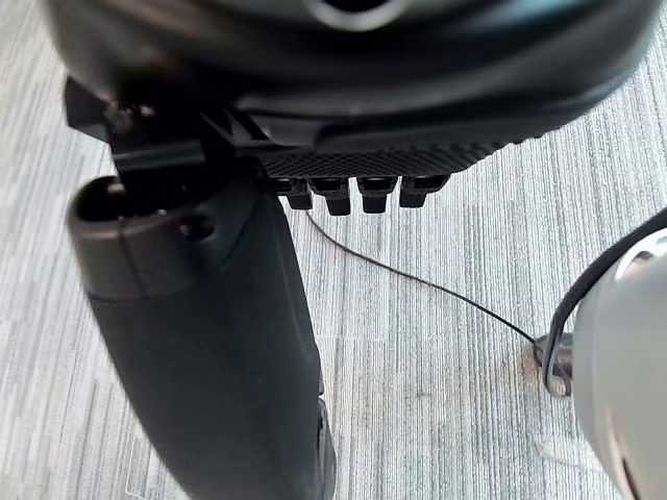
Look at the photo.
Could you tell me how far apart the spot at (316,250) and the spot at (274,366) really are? approximately 25.0 inches
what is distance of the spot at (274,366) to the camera approximately 2.5 inches
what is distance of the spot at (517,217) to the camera approximately 23.6 inches
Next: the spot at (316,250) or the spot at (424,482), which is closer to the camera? the spot at (424,482)
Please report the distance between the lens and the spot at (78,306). approximately 37.1 inches
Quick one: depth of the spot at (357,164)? approximately 2.9 inches
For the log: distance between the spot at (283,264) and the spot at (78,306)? approximately 46.7 inches
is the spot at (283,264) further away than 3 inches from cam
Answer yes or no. no
